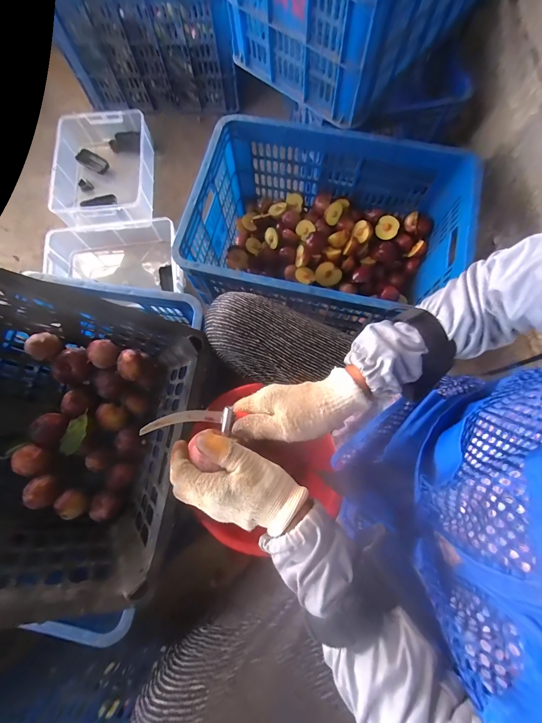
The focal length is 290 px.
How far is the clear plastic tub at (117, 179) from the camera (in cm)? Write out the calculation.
Edges: (101, 111), (101, 224)
Actual size ≈ 35.7 cm
Size in pixels = 224 - 111 = 113 px
Distance = focal length * actual size / size in pixels = 290 * 35.7 / 113 = 91.6 cm
